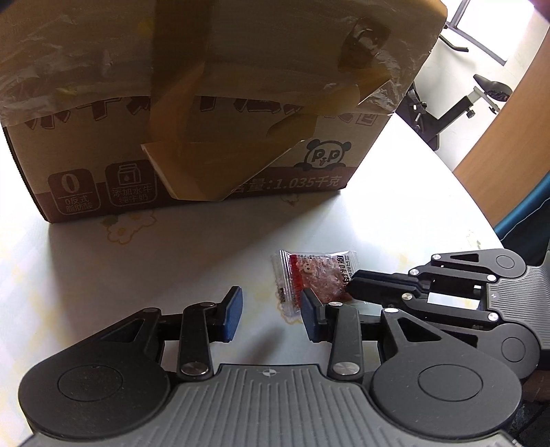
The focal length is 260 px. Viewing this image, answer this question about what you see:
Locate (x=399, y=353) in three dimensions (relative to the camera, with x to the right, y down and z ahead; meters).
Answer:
(0.038, 0.035, 0.062)

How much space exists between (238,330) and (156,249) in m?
0.074

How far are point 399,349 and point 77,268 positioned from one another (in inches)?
6.93

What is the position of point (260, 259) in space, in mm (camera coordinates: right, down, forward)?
(-7, 18, 177)

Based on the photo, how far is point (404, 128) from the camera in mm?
452

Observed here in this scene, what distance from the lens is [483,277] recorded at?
0.398ft

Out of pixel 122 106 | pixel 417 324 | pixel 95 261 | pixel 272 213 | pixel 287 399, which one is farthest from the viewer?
pixel 272 213

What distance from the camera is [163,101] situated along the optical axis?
0.338 feet

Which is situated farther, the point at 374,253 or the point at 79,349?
the point at 374,253

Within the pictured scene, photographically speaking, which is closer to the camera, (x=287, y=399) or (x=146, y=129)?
(x=287, y=399)

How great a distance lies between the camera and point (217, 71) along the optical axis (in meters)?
0.100

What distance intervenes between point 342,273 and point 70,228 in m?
0.204

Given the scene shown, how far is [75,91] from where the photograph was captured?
80 millimetres

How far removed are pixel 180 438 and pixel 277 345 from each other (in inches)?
4.47

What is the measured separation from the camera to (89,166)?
0.389ft

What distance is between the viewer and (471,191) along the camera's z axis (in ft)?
2.639

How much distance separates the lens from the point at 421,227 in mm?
258

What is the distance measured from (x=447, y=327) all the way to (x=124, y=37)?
0.201 metres

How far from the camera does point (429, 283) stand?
0.478 ft

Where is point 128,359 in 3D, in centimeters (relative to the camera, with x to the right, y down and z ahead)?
(-4.0, 3.6, 5.8)

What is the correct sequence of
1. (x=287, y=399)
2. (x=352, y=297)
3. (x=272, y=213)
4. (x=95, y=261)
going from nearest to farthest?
(x=287, y=399)
(x=95, y=261)
(x=352, y=297)
(x=272, y=213)

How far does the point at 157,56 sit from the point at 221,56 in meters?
0.029

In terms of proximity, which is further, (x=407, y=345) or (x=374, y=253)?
(x=374, y=253)
